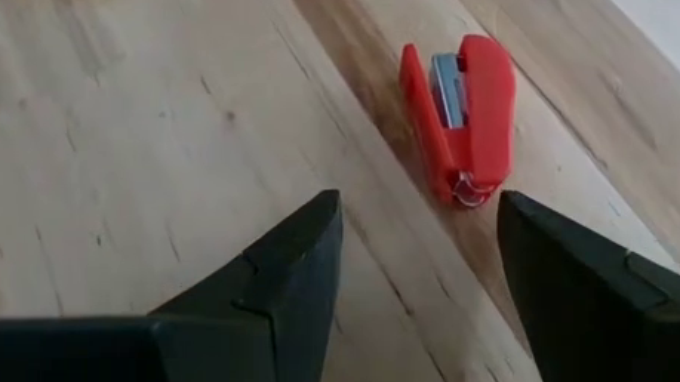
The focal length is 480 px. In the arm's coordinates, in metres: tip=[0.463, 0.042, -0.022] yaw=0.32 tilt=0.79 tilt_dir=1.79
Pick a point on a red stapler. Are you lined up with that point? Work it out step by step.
Red stapler: pixel (460, 114)
Going straight down, the gripper lands at: (421, 218)
Offset right in the picture ≈ 0.006 m
Offset up in the picture ≈ 0.019 m
Picture right, in the arm's axes = (cos(yaw), sin(yaw)) = (cos(0.32), sin(0.32)) = (0.949, 0.315)
Picture up, in the arm's axes = (-sin(yaw), cos(yaw)) = (-0.315, 0.949)
Move = offset right × picture right + offset up × picture up = 0.006 × (0.949, 0.315) + 0.019 × (-0.315, 0.949) = (0.000, 0.020) m
New position = tip + move = (0.463, 0.042) + (0.000, 0.020) = (0.463, 0.062) m
Length of the move = √(0.000² + 0.020²) = 0.02000 m
Lined up (within 0.02 m)? 0.02000 ≥ 0.02, so no
